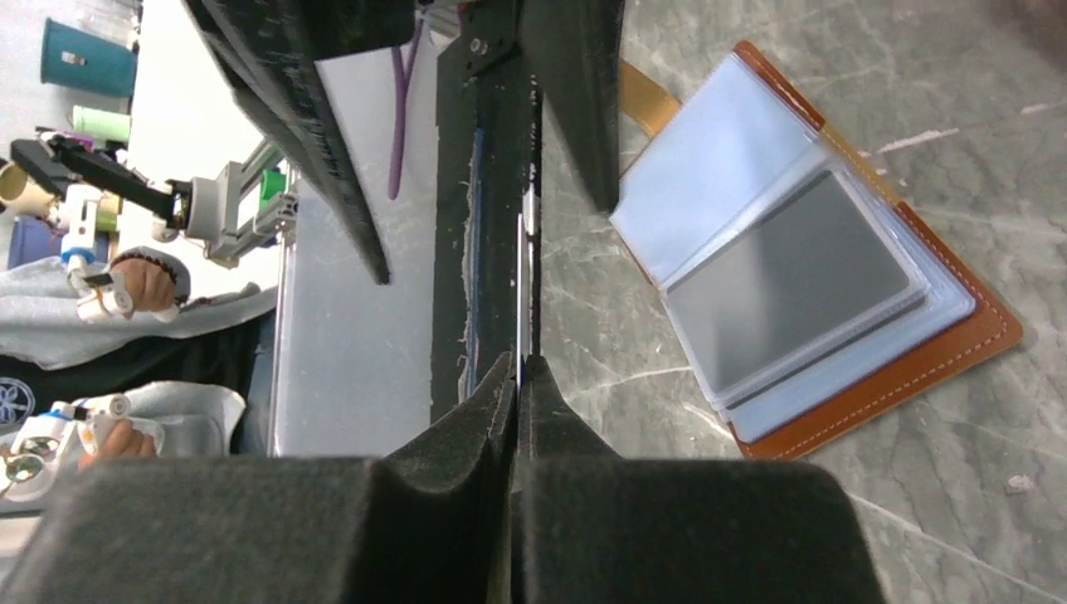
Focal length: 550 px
[request] Where in 3D space is the dark grey VIP card, relative to the camera? Use the camera axes x right, y down, z forward and give the answer in metres.
[reply] (0.101, -0.009, 0.207)
